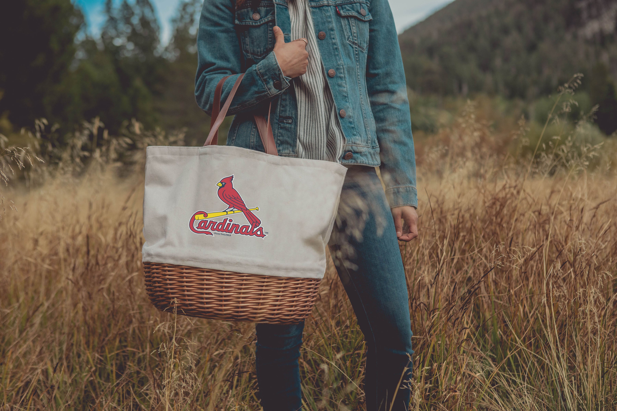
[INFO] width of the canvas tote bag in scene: 0.45 m
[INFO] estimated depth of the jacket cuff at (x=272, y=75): 1.33 m
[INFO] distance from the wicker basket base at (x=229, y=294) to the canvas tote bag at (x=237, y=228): 0.16 m
